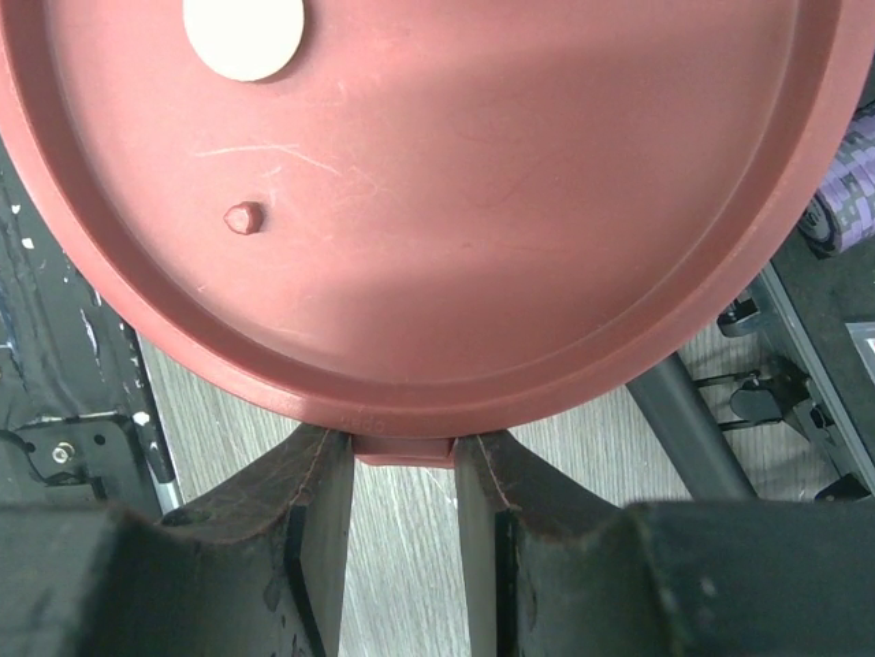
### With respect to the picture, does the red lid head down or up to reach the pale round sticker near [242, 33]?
up

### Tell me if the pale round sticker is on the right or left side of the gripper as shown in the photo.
left

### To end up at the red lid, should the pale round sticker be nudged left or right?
right

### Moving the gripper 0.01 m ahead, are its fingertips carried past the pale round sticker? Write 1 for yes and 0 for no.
0

